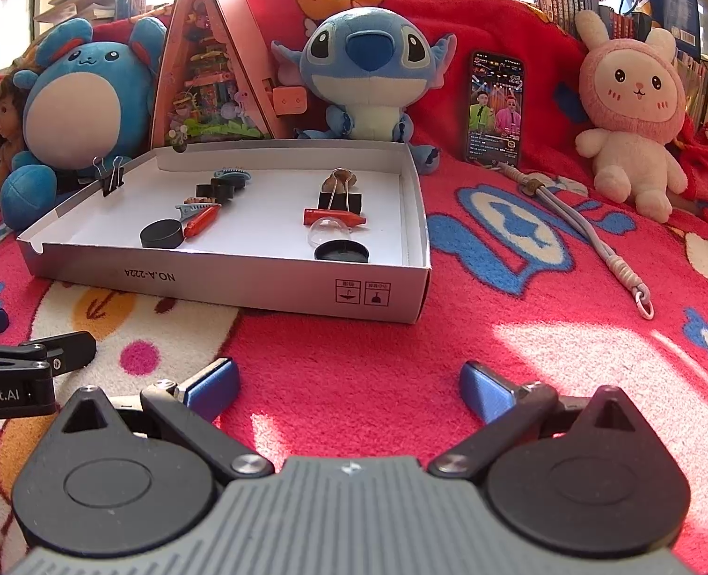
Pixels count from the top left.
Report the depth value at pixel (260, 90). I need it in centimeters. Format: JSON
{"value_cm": 33.5}
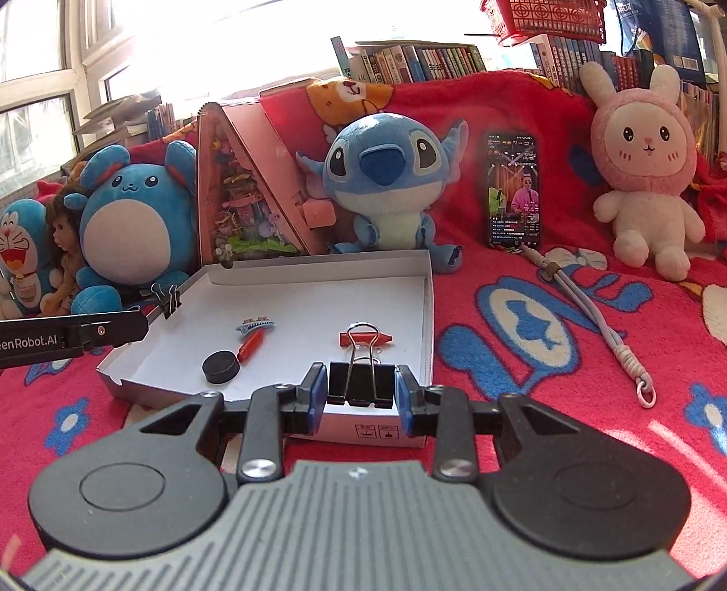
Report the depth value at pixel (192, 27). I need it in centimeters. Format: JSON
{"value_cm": 53.9}
